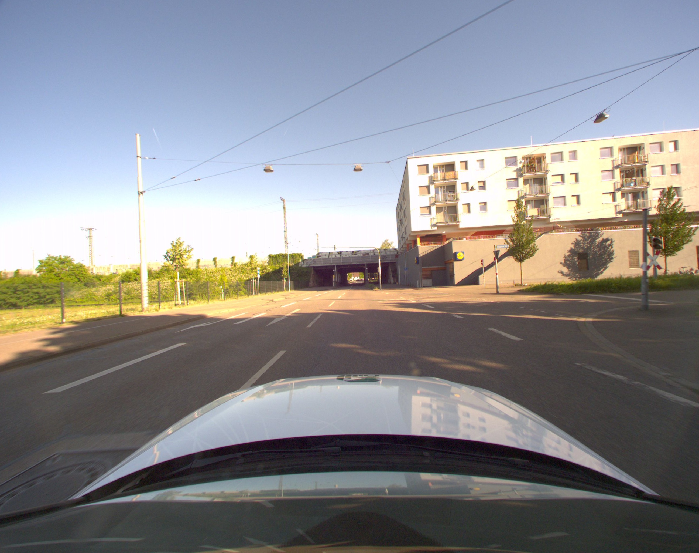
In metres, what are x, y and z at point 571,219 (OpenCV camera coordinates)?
(27.37, -6.94, 33.02)

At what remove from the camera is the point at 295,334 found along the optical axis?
24.7ft

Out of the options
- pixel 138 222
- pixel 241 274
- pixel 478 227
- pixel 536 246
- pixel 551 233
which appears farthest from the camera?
pixel 241 274

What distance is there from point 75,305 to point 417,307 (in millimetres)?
76522

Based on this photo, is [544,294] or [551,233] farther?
[551,233]

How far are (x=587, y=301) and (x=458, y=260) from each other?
19.8 m

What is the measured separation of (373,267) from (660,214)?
52.4 meters

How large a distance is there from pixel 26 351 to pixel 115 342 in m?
1.75

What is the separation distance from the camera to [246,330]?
889 cm

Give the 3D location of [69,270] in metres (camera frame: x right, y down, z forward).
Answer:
(-68.43, -0.95, 62.83)

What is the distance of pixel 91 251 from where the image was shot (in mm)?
73634

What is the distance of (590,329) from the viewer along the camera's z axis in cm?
698

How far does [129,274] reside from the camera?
214 feet

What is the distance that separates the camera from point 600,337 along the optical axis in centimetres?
620

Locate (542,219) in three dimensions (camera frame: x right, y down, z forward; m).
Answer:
(24.59, -7.18, 34.14)

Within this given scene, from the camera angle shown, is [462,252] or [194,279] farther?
[194,279]

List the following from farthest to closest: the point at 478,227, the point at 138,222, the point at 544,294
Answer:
the point at 478,227, the point at 544,294, the point at 138,222

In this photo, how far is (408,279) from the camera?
144 ft

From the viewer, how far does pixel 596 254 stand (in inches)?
1181

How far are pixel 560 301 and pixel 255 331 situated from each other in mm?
14055

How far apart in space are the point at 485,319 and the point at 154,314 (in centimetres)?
1684

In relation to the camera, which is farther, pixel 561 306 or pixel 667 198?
pixel 667 198

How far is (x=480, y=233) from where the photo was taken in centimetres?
3812
